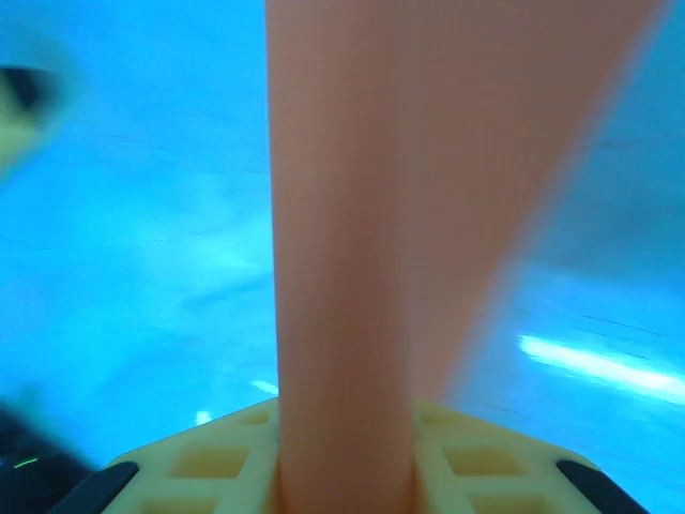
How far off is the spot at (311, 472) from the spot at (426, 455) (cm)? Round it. My estimate is 2 centimeters.
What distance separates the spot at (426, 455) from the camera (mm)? Maybe 65 millimeters.
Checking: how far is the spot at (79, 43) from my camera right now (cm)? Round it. Approximately 19 centimeters.
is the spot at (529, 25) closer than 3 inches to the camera No
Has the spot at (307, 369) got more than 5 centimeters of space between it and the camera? Yes
